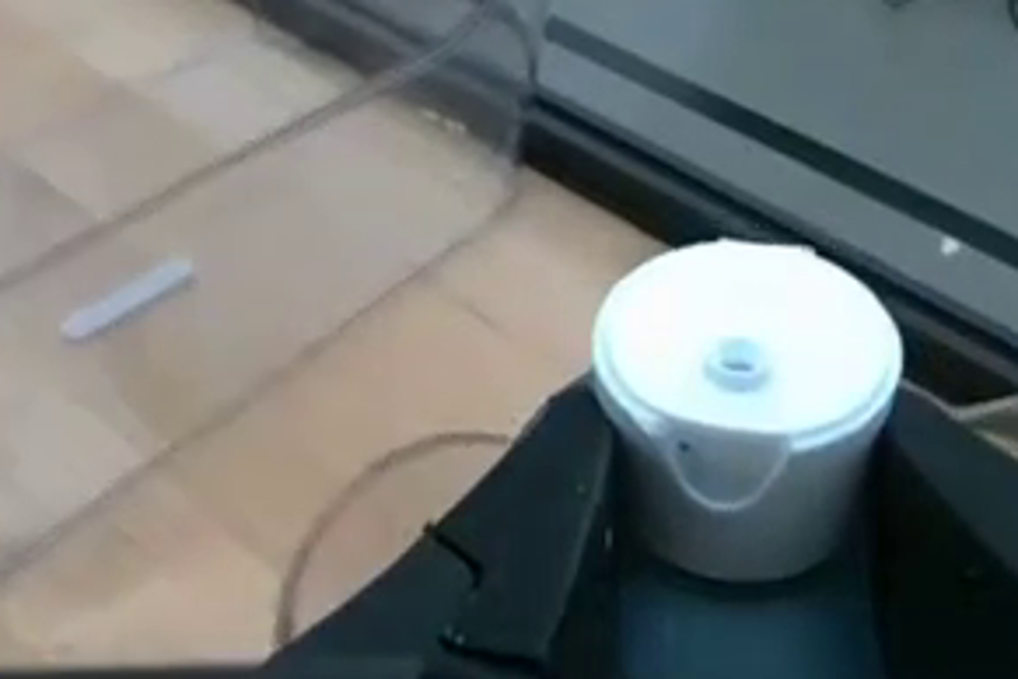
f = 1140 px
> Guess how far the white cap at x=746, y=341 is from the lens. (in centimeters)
10.0 cm.
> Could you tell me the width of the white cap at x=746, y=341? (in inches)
Around 0.9 in, I'd say.
